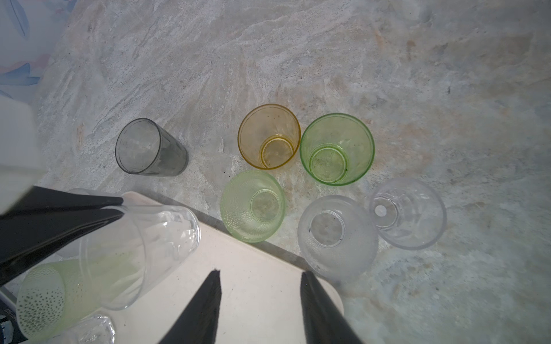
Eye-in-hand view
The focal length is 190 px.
Operator: Work out how far the point at (381, 159) is from the camera's viewpoint.
A. 0.584 m
B. 0.263 m
C. 0.392 m
D. 0.871 m
Robot: B
Operator: Work out how far the point at (98, 124) is from the camera's viewpoint.
A. 0.393 m
B. 0.586 m
C. 1.300 m
D. 0.873 m
Robot: A
Operator: Work out how far the point at (396, 39) is from the camera's viewpoint.
A. 0.180 m
B. 0.285 m
Robot: B
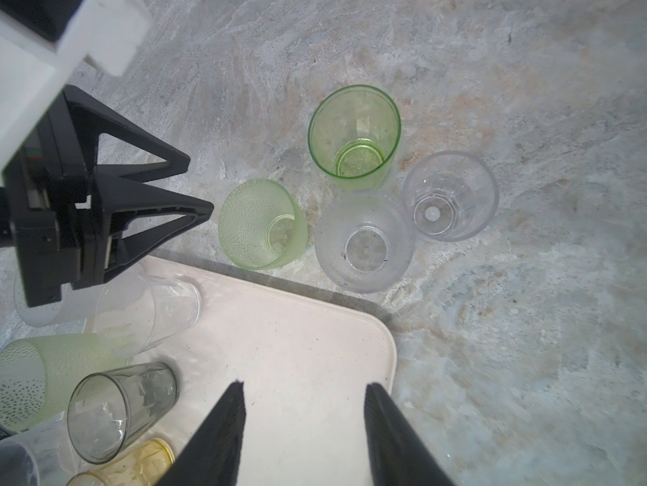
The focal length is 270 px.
Operator: Work out how far the point at (263, 96) is from the camera's viewpoint.
A. 0.501 m
B. 0.331 m
Robot: B
Operator: Work out how far the point at (18, 446) is from the camera's viewpoint.
A. 0.111 m
B. 0.243 m
C. 0.050 m
Robot: B
Operator: Work out how far the point at (206, 235) is from the camera's viewpoint.
A. 0.488 m
B. 0.218 m
C. 0.146 m
D. 0.326 m
Robot: D
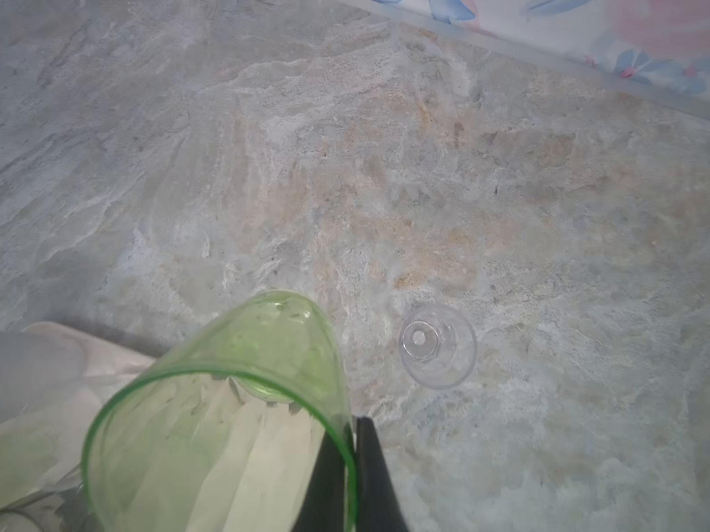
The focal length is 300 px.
Operator: Work out how far the point at (505, 61) is from the camera's viewpoint.
A. 0.547 m
B. 0.241 m
C. 0.824 m
D. 0.363 m
Robot: D
Operator: Work out how far the point at (668, 503) is from the camera's viewpoint.
A. 0.144 m
B. 0.617 m
C. 1.278 m
D. 0.298 m
Robot: D
Operator: Work out how far the point at (397, 184) is from the camera's viewpoint.
A. 0.121 m
B. 0.203 m
C. 0.340 m
D. 0.072 m
Robot: C
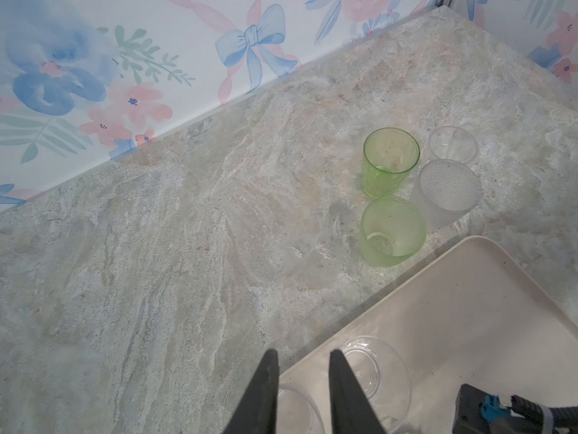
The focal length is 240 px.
Operator: Work out how far the point at (94, 60) is from the camera's viewpoint.
A. 0.740 m
B. 1.390 m
C. 0.394 m
D. 0.210 m
Robot: C
Operator: Work out how far the point at (100, 280) is from the camera's viewpoint.
A. 0.135 m
B. 0.383 m
C. 0.227 m
Robot: B
Operator: Work out how far the point at (401, 193) is from the camera's viewpoint.
A. 0.113 m
B. 0.379 m
C. 0.169 m
D. 0.253 m
Robot: B
